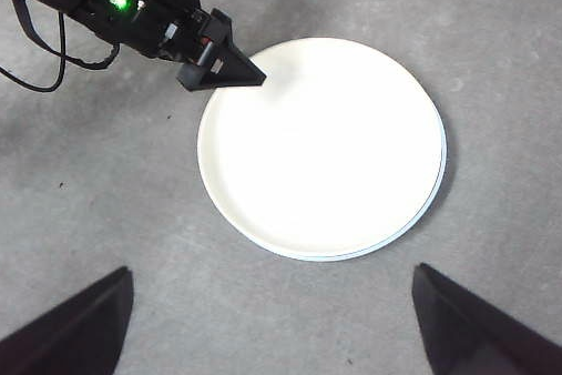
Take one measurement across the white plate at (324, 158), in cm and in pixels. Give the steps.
Real span ~ 20.2 cm
Edge pixels: (236, 227), (408, 73)
Apparent span = sqrt((408 - 236)**2 + (227 - 73)**2) = 231 px
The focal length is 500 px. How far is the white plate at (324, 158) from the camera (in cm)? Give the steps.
Distance = focal length * real span / apparent span = 500 * 20.2 / 231 = 43.7 cm
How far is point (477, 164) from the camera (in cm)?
41.6
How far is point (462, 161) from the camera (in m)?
0.42
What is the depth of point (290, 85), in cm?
47.4
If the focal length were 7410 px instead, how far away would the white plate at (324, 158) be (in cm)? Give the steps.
Distance = focal length * real span / apparent span = 7410 * 20.2 / 231 = 648.0 cm
